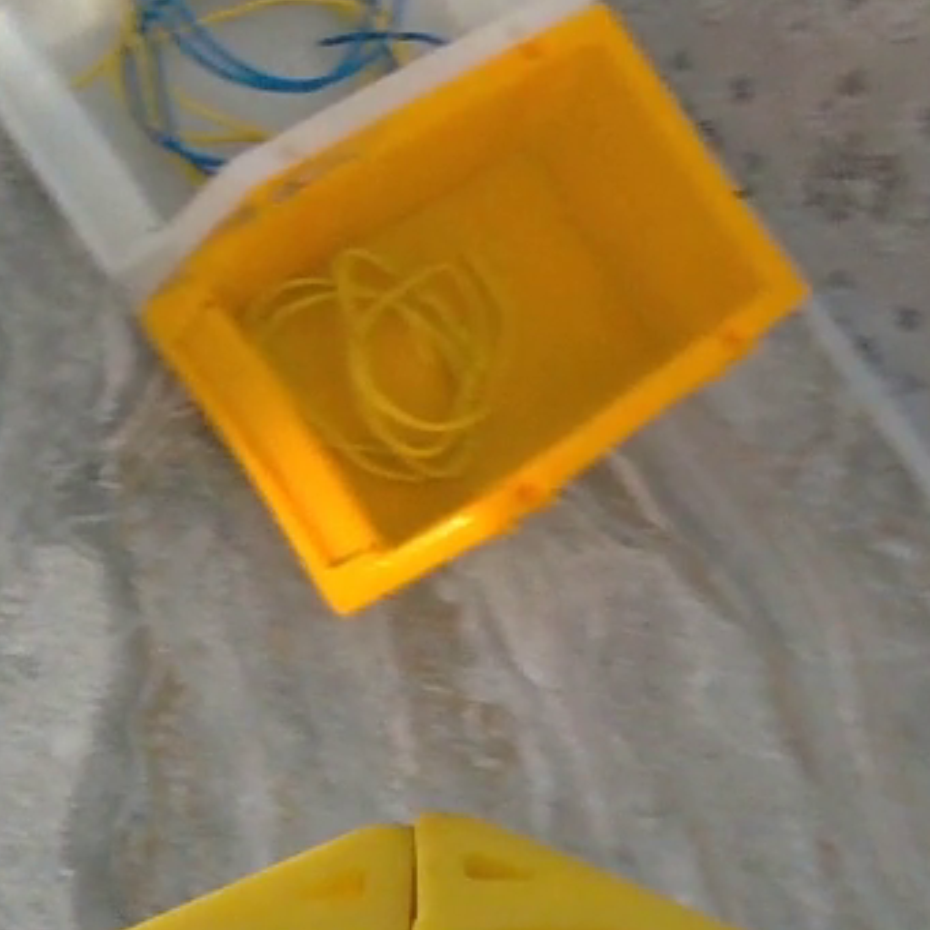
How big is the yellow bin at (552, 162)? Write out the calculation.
Real span: about 18.2 cm
Opposite edges: (239, 454), (702, 145)
Apparent span = sqrt((702 - 239)^2 + (454 - 145)^2) = 557 px
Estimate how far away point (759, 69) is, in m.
0.42
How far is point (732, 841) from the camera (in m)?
0.39
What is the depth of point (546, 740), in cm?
37.8
